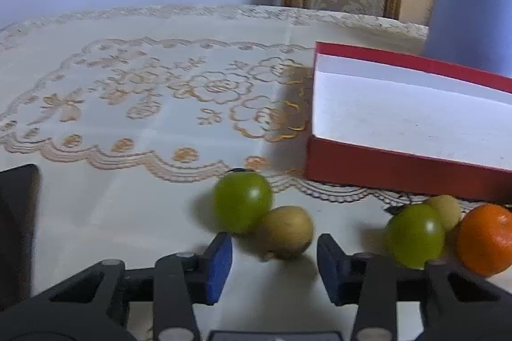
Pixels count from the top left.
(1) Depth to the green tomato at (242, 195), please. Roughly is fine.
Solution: 7 inches
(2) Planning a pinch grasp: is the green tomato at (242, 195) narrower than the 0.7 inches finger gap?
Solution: No
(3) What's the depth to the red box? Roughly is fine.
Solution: 11 inches
